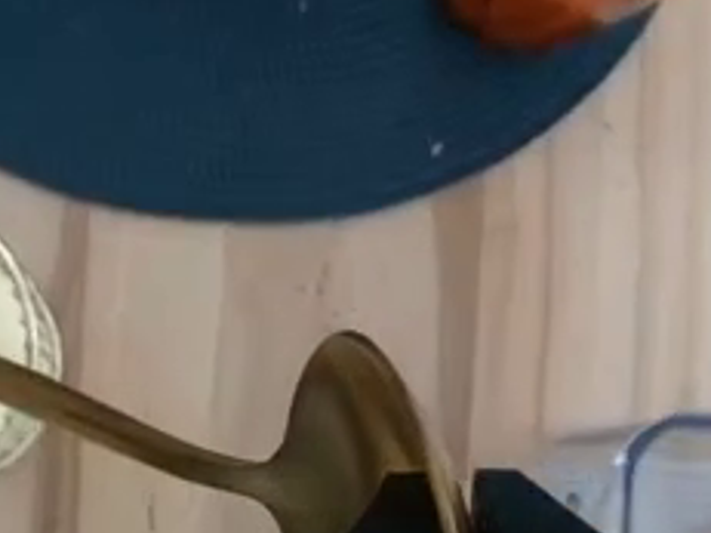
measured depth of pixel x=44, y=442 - 31.7 centimeters.
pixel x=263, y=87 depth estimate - 34.5 centimeters.
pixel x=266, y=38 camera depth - 34.7 centimeters.
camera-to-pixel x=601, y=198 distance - 37.8 centimeters.
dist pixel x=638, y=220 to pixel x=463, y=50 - 9.3 centimeters.
